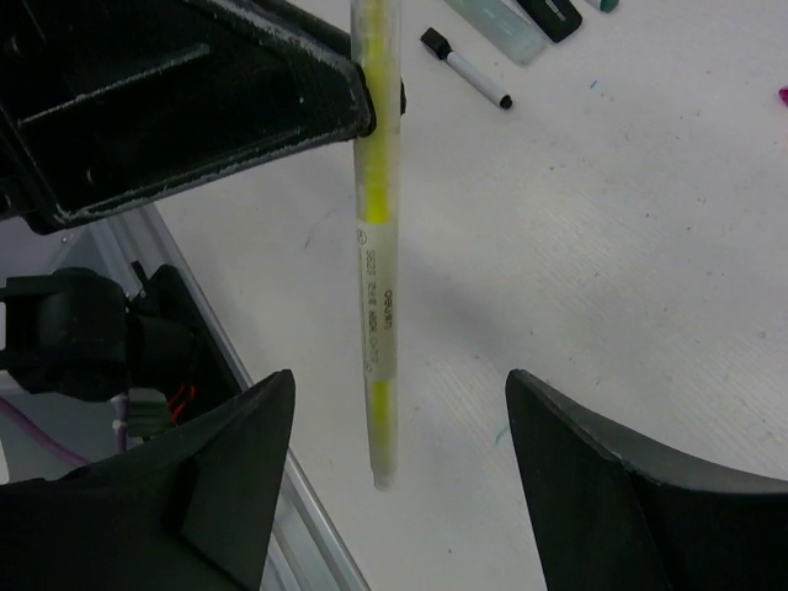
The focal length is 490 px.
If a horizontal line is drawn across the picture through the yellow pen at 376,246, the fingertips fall below it.
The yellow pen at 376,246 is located 0.049 m from the end effector's fingertips.
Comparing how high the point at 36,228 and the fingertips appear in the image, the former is higher.
